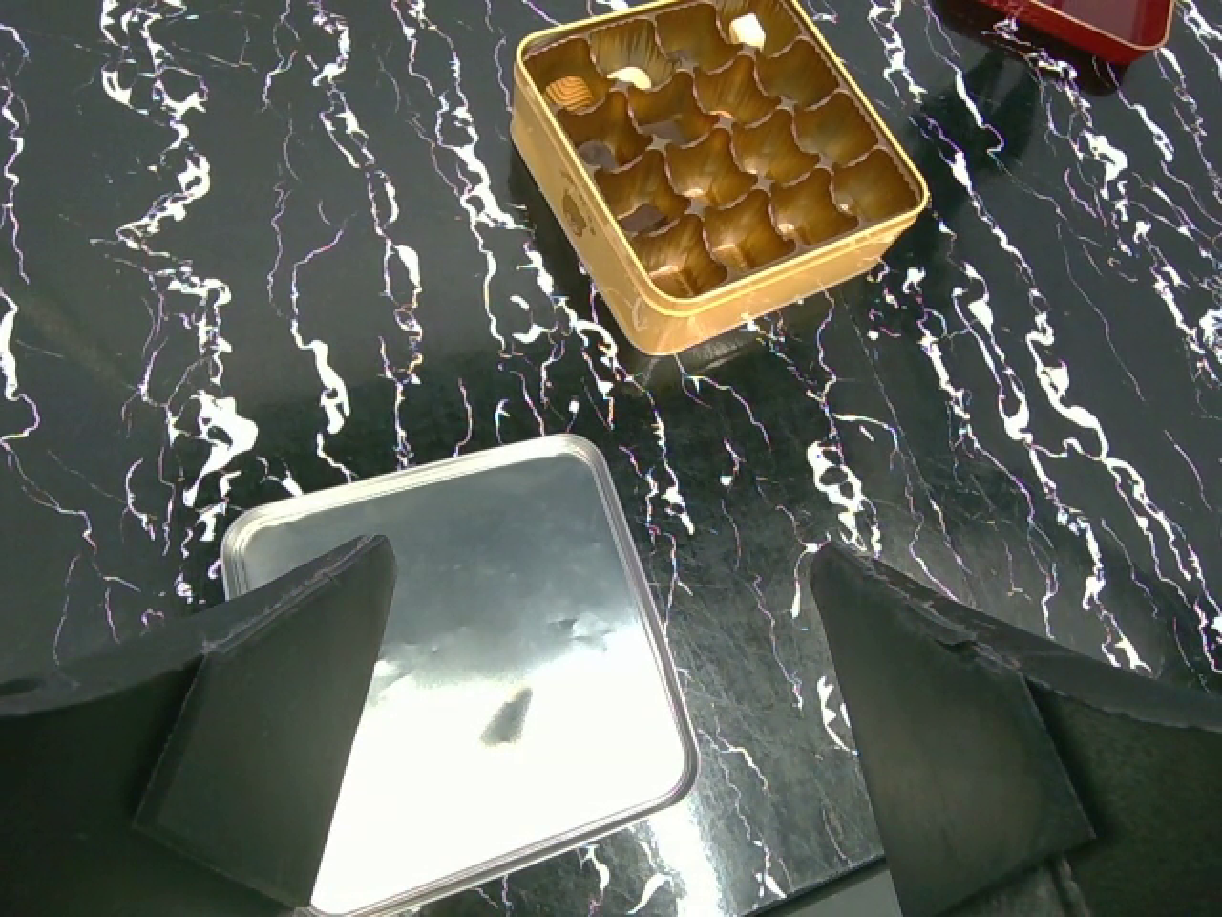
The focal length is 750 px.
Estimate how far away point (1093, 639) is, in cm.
40.6
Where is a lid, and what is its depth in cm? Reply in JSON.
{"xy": [524, 730], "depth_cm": 34.2}
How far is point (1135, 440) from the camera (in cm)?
45.2
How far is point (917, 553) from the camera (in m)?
0.404
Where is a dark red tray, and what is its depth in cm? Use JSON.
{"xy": [1114, 29], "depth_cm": 56.4}
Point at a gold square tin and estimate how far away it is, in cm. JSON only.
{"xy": [718, 172], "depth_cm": 41.8}
